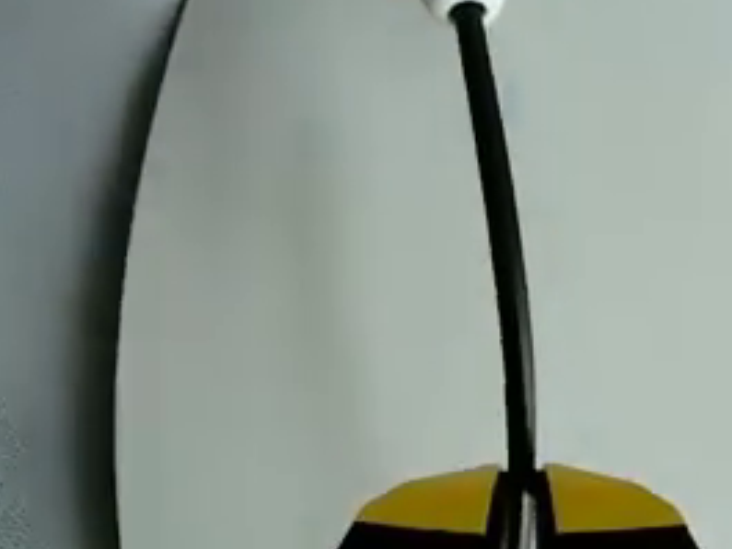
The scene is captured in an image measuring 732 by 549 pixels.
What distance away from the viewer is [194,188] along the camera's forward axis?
0.28 meters

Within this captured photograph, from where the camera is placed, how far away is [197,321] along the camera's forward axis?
24.7 centimetres

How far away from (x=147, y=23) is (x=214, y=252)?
18.3 cm

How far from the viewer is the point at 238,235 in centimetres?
26.7

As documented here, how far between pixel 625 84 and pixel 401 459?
0.25 meters

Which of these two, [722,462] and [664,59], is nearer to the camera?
[722,462]

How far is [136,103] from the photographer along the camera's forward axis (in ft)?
1.08

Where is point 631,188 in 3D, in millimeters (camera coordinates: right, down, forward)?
(134, -42, 274)

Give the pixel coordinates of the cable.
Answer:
[501, 249]

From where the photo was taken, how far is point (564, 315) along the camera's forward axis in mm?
243

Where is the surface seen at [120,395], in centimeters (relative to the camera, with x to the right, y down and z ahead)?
(-10.5, 5.3, 23.1)

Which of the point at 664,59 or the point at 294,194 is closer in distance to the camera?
the point at 294,194

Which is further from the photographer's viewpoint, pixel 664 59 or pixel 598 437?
pixel 664 59

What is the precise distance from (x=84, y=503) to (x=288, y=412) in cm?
10.7

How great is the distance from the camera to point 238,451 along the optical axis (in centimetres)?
22.0

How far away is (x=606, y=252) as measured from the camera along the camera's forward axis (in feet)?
0.84

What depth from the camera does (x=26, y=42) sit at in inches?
9.90

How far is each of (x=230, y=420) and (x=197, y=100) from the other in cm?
17.8
